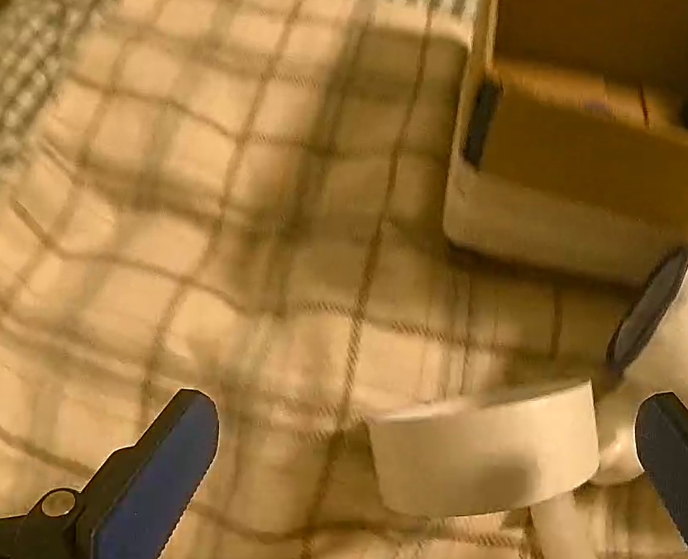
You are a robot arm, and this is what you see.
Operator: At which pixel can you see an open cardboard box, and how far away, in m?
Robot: column 685, row 182, 0.146 meters
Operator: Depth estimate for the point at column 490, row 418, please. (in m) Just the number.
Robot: 0.130
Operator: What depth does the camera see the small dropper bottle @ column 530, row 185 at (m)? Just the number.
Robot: no small dropper bottle visible
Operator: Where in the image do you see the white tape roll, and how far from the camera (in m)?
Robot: column 487, row 459, 0.129 meters
